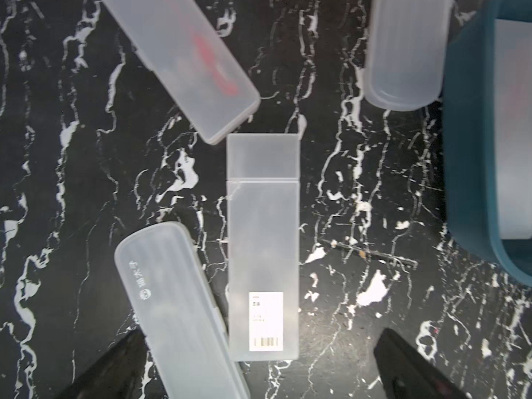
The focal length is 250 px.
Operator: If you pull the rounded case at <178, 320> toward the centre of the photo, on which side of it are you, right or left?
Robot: Right
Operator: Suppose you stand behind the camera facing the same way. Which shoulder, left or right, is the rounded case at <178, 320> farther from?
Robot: Right
